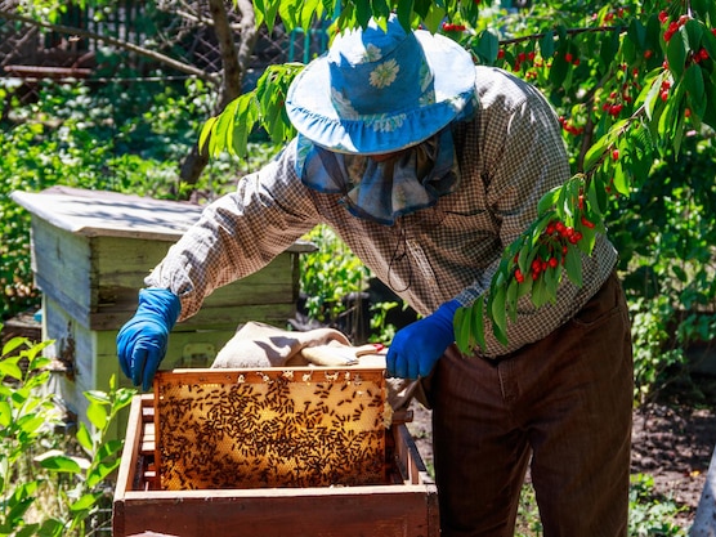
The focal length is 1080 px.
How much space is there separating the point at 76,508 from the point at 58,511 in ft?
4.17

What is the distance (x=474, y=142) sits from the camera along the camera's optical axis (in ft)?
7.14

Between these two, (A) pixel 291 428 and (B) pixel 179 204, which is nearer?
(A) pixel 291 428

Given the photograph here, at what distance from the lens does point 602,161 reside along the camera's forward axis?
1737 mm

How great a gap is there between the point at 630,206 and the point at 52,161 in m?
2.67

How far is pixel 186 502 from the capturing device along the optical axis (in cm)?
181

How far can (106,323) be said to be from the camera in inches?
125

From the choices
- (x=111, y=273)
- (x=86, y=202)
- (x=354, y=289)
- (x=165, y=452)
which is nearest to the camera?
(x=165, y=452)

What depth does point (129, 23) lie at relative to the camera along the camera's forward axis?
8808mm

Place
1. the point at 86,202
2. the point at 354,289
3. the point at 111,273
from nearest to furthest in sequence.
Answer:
the point at 111,273 < the point at 86,202 < the point at 354,289

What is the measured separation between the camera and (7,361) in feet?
7.77

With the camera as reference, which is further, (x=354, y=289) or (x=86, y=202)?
(x=354, y=289)

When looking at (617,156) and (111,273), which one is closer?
(617,156)

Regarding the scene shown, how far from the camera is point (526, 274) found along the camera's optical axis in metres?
1.75

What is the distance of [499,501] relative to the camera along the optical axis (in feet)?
8.29

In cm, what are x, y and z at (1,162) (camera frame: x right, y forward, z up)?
(-170, 517, 50)

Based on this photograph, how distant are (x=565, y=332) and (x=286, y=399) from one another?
618mm

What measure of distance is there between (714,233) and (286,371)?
281 cm

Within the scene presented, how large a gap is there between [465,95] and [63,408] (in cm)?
215

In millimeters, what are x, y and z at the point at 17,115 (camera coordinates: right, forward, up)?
(-2061, 6571, 927)

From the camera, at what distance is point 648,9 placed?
2.64 metres

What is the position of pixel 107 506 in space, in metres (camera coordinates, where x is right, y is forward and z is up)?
(-0.82, 3.54, -0.78)

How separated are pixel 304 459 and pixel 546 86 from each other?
1922 mm
